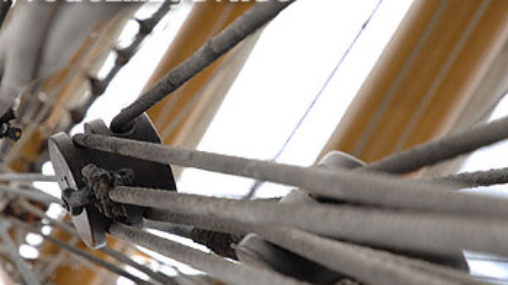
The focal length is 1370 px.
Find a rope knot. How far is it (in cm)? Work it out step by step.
Location: (105, 186)
Endpoints: (93, 165), (121, 220)
Size in pixels = sqrt((121 - 93)^2 + (220 - 165)^2) = 62 px
Real size: about 14.6 cm
Distance from the camera = focal length * real size / size in pixels = 1370 * 14.6 / 62 = 322.6 cm
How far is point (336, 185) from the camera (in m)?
2.421
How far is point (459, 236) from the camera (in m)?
2.189
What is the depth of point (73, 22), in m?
2.650
